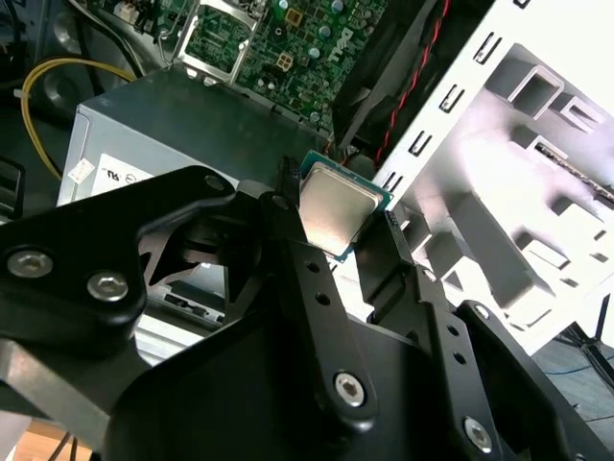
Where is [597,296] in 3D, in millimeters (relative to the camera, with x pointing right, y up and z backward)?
(334, -78, -431)

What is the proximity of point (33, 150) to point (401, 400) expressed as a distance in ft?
1.279

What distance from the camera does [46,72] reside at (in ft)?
1.041

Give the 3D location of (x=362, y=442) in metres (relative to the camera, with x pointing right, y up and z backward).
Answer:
(0.009, -0.035, -0.062)

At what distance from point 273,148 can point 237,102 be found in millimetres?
69

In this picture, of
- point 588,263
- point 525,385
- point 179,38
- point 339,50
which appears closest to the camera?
point 525,385

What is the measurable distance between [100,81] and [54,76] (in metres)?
0.040

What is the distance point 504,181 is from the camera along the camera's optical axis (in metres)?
0.355

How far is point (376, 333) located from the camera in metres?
0.088

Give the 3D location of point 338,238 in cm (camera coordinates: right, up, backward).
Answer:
(1.3, -0.4, -15.6)

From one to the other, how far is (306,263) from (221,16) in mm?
265

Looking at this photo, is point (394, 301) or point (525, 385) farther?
point (394, 301)

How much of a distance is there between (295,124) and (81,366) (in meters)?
0.292

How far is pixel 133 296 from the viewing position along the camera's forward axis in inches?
2.56

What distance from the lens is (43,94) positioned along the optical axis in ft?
1.073

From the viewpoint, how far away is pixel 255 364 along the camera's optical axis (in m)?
0.068

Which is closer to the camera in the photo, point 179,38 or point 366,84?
point 366,84

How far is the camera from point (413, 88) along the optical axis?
16.6cm

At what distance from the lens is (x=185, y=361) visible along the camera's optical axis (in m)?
0.063

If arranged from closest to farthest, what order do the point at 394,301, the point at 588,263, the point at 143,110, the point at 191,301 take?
the point at 394,301
the point at 143,110
the point at 191,301
the point at 588,263

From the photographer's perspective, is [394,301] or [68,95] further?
[68,95]

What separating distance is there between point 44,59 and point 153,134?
207mm

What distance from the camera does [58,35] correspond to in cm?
30.3
